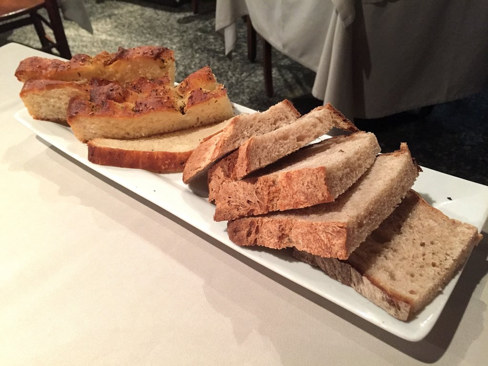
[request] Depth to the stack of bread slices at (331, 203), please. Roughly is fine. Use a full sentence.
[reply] From the viewpoint of this photo, the stack of bread slices at (331, 203) is 28 cm away.
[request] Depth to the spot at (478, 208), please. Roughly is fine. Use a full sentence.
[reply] From the viewpoint of this photo, the spot at (478, 208) is 30 cm away.
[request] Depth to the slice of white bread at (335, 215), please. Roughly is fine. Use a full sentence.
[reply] From the viewpoint of this photo, the slice of white bread at (335, 215) is 27 cm away.
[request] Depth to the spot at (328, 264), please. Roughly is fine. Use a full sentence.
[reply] From the viewpoint of this photo, the spot at (328, 264) is 27 cm away.
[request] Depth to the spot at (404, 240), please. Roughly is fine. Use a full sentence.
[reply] From the viewpoint of this photo, the spot at (404, 240) is 28 cm away.
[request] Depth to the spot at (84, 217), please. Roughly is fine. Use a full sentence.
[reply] From the viewpoint of this photo, the spot at (84, 217) is 33 cm away.
